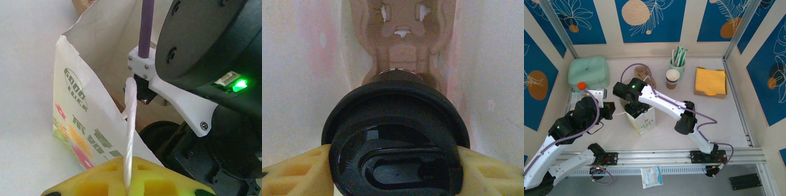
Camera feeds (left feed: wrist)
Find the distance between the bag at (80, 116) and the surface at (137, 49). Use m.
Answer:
Best guess: 0.078 m.
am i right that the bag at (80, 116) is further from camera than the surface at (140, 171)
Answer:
Yes.
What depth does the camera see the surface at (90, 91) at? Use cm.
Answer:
14.8 cm, roughly.
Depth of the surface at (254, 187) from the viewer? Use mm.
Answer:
Close to 156 mm.
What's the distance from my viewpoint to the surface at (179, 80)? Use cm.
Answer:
Approximately 7.5 cm.
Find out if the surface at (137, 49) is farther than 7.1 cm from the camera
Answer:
Yes.
